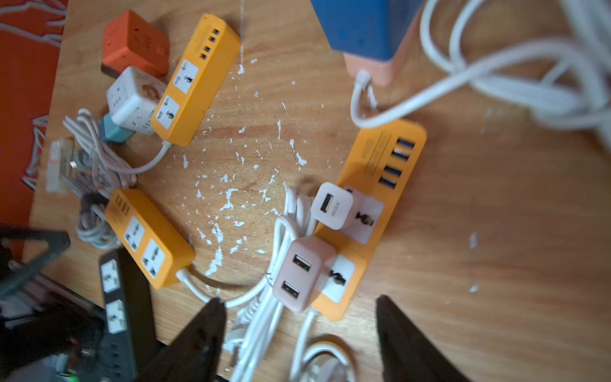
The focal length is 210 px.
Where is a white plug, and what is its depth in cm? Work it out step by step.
Pixel: (134, 93)
Endpoints: (106, 91), (157, 105)
Apparent span = √((157 − 106)² + (105 − 91)²) = 53 px
Real span ≈ 7.3 cm
Distance = focal length × real span ÷ apparent span = 210 × 7.3 ÷ 53 = 28.9 cm
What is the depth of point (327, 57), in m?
0.224
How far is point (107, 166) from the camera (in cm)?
31.8
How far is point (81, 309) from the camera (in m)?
0.362
